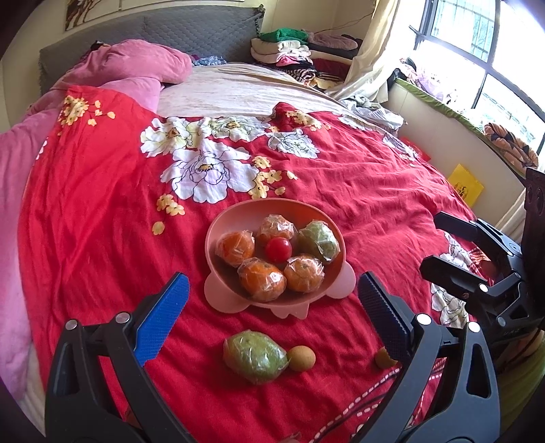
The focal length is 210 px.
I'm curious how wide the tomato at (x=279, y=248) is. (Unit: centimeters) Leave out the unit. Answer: 2.7
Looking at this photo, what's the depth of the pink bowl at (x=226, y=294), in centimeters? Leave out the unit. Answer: 18.3
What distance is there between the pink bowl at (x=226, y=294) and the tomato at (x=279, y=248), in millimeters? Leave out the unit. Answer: 69
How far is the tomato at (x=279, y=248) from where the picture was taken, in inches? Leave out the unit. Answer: 8.1
